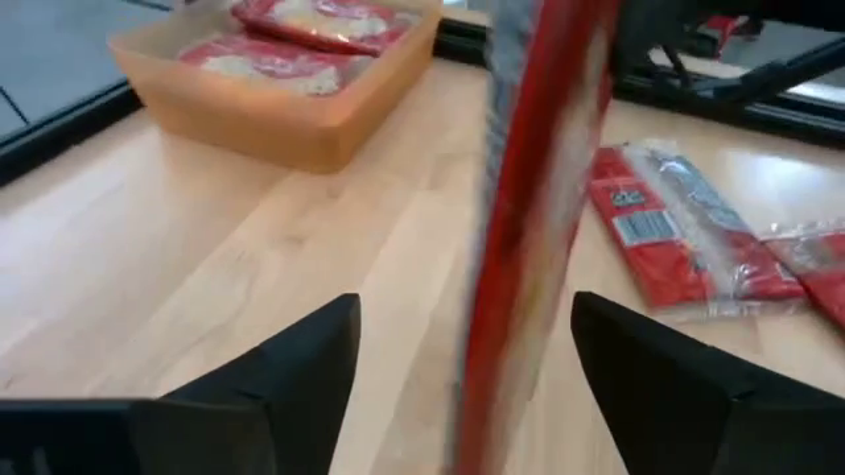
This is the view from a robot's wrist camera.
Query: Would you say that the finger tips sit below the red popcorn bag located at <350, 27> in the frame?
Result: Yes.
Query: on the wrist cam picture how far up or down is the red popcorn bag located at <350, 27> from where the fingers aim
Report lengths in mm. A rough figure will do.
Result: Nudge it 107 millimeters up.
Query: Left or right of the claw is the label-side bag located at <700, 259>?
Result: Right, as far as I can tell.
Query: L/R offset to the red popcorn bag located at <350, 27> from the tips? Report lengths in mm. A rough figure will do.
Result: Something like 80 millimeters to the left.
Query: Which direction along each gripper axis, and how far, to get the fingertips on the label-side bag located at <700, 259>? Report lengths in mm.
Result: Go 166 millimeters to the right, 49 millimeters down and 157 millimeters forward.
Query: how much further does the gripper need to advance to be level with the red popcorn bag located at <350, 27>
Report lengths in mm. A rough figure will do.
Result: 335 millimeters forward.
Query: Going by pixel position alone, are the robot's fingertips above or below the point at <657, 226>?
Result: In the frame, the robot's fingertips are below the point at <657, 226>.
